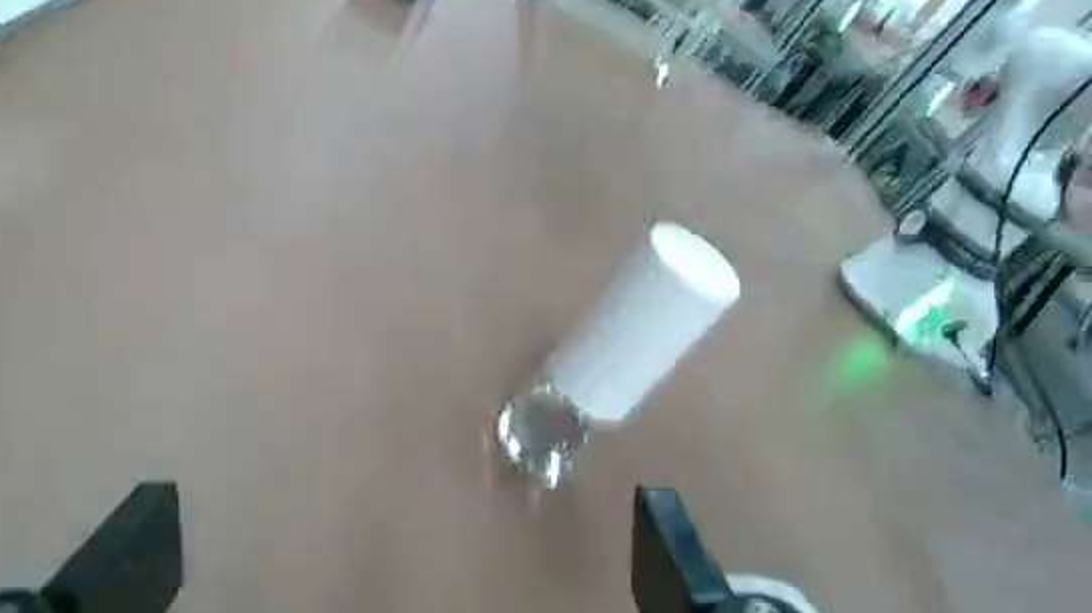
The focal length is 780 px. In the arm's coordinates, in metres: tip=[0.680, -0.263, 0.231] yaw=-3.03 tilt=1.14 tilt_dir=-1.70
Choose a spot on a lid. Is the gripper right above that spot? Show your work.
Lid: at (652, 319)
Going straight down, the gripper lands: below the image
Error right in the image ≈ 0.173 m
Error up in the image ≈ 0.237 m
Image right, in the arm's axes = (cos(yaw), sin(yaw)) = (cos(-3.03), sin(-3.03)) = (-0.994, -0.111)
Image up, in the arm's axes = (-sin(yaw), cos(yaw)) = (0.111, -0.994)
Move = error right × image right + error up × image up = 0.173 × (-0.994, -0.111) + 0.237 × (0.111, -0.994) = (-0.146, -0.255) m
Goal = tip + move = (0.680, -0.263) + (-0.146, -0.255) = (0.534, -0.518) m
Distance to move = √((-0.146)² + (-0.255)²) = 0.294 m
Lined up (within 0.02 m)? 0.294 ≥ 0.02, so no
